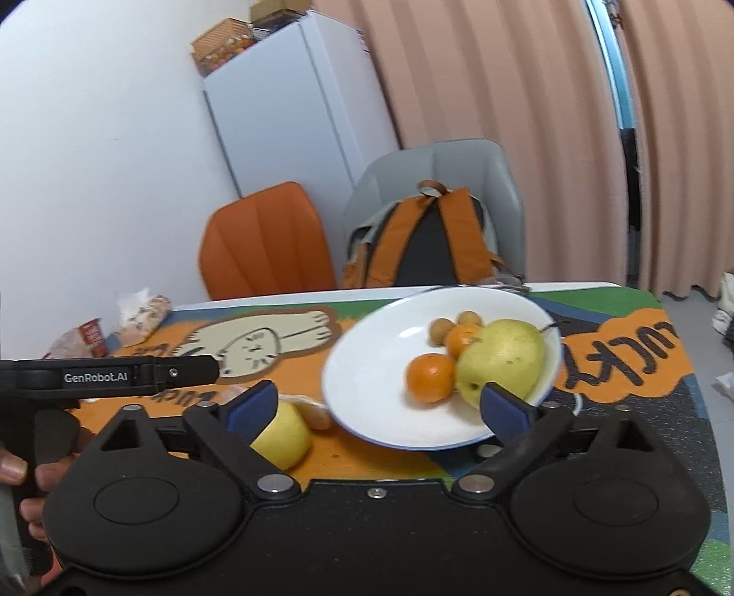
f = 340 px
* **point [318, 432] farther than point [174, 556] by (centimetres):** 26
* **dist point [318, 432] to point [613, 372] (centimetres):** 27
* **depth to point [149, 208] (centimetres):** 91
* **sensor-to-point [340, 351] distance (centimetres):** 33
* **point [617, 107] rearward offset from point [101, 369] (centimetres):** 85
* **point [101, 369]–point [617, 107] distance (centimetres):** 164
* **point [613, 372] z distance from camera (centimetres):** 24
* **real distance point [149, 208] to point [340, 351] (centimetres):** 98
